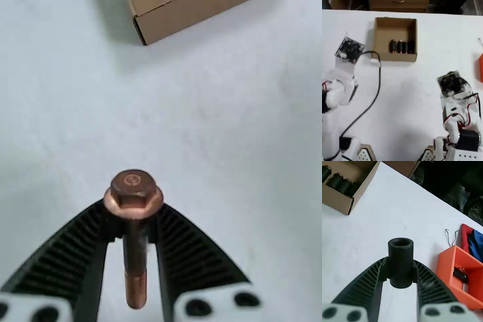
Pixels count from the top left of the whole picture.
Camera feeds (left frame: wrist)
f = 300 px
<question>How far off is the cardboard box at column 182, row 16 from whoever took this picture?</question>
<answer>10.9 inches</answer>
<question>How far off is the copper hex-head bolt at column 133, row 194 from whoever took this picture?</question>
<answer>4.5 inches</answer>
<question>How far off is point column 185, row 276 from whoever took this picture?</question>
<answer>3.5 inches</answer>
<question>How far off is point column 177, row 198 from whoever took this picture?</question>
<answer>11.1 inches</answer>
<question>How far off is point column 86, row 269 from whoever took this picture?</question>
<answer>3.6 inches</answer>
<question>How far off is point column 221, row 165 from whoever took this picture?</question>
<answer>11.0 inches</answer>
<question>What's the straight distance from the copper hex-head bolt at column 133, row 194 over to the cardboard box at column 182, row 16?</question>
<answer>8.7 inches</answer>
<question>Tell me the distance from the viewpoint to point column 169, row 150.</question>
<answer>11.4 inches</answer>
